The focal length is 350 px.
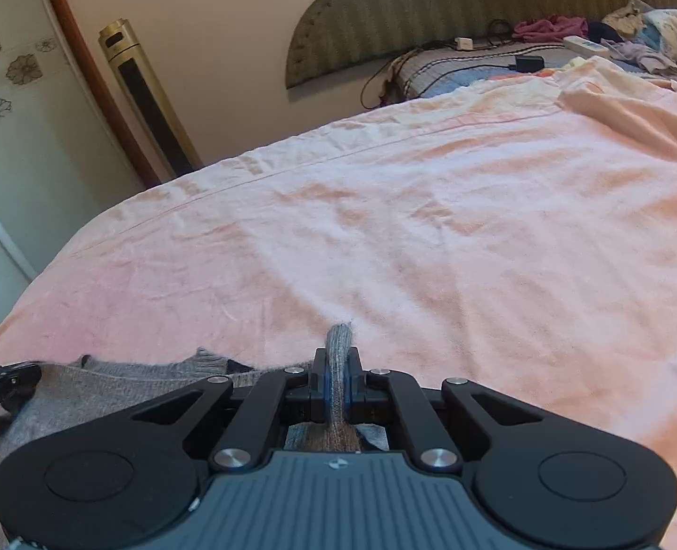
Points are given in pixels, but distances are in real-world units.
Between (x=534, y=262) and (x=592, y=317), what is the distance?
2.02 inches

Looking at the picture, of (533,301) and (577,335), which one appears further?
(533,301)

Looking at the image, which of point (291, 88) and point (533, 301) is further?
point (291, 88)

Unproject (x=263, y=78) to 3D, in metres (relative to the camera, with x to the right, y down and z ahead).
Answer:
(-0.273, -0.717, 1.121)

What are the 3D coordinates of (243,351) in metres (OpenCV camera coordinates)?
(-0.062, 0.050, 0.219)

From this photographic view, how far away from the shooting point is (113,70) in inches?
34.61

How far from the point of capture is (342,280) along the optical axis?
0.236 m

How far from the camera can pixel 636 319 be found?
128 millimetres

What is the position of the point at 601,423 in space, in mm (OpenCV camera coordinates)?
(107, 61, 104)

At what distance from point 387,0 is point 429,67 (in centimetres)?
42.7

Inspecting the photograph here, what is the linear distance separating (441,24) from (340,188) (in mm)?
1050

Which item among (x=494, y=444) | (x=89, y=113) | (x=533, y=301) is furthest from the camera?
(x=89, y=113)

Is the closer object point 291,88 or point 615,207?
point 615,207

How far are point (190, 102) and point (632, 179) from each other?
141.3 centimetres

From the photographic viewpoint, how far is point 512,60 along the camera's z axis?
25.35 inches

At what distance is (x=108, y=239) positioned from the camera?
518mm

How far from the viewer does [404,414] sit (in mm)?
73

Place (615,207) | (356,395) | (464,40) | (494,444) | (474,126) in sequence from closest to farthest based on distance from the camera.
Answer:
(494,444), (356,395), (615,207), (474,126), (464,40)

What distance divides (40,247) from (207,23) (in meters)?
0.964

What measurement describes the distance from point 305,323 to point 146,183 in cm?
152.2

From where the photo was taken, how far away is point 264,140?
1.282 metres

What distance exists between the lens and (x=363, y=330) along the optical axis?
19.6cm

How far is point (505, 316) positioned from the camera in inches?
6.47
